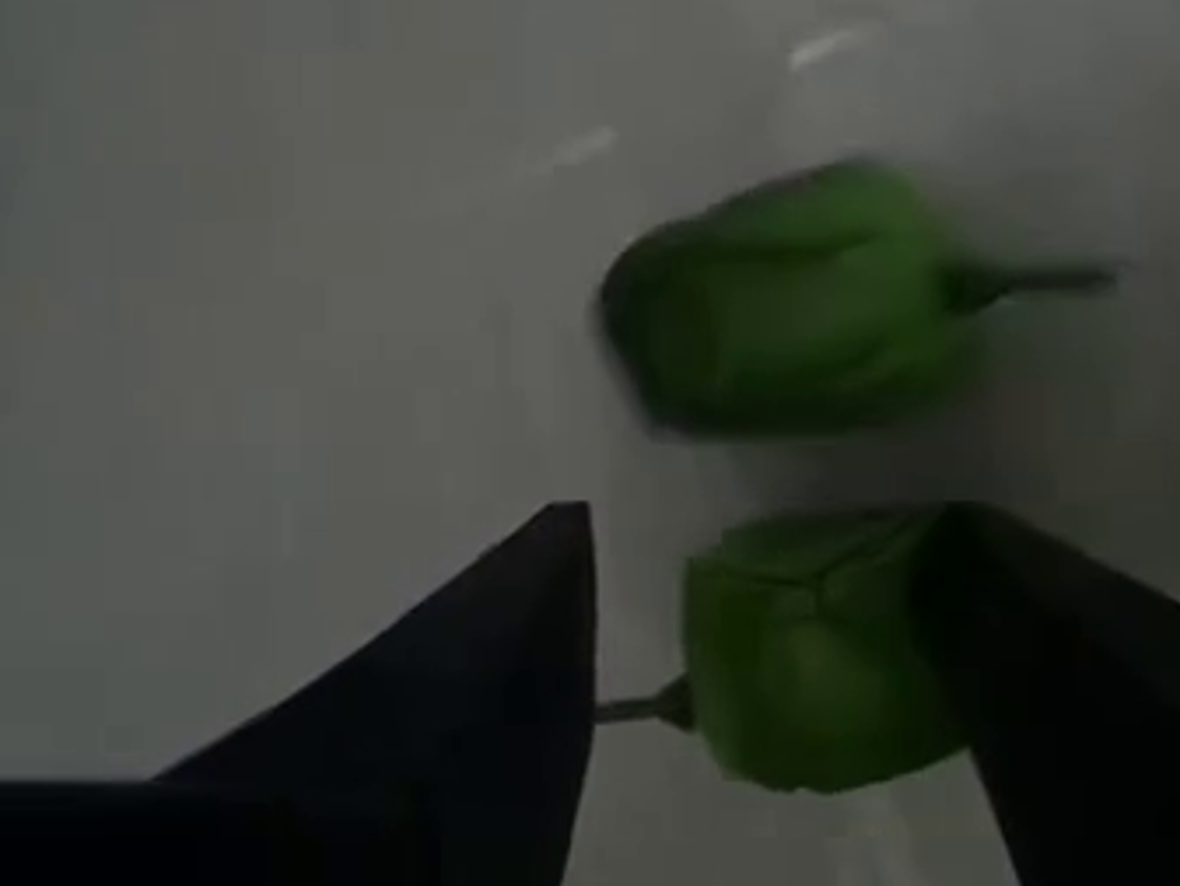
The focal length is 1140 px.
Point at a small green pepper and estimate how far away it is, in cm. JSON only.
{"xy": [793, 299], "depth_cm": 11.1}
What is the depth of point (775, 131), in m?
0.125
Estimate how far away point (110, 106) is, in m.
0.154
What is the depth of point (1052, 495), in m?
0.121
